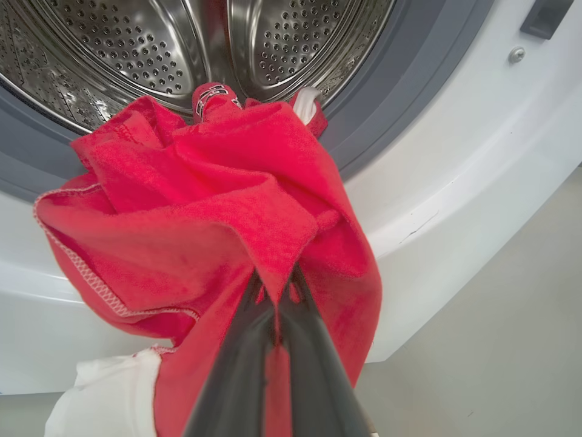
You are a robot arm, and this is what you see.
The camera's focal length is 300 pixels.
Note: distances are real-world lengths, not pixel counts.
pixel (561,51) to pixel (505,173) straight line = 81 millimetres
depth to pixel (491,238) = 269 millimetres
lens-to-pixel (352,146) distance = 195 millimetres
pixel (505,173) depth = 215 millimetres
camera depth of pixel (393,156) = 207 millimetres
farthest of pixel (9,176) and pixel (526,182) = Pixel (526,182)
